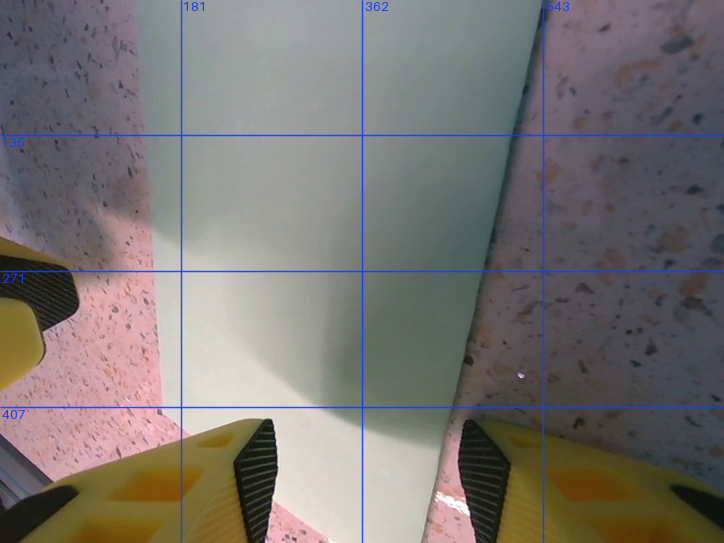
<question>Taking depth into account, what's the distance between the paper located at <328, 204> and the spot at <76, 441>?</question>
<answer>0.195 meters</answer>
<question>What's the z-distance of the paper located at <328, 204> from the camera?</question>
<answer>0.094 meters</answer>
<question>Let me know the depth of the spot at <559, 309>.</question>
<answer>0.075 meters</answer>
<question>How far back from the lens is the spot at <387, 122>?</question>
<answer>0.082 meters</answer>
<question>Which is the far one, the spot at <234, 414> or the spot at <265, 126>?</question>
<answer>the spot at <234, 414></answer>
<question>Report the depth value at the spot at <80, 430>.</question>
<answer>0.199 meters</answer>
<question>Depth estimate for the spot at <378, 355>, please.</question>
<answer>0.099 meters</answer>
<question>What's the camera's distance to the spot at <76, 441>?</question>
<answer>0.207 meters</answer>
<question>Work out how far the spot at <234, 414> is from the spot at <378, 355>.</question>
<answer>0.060 meters</answer>
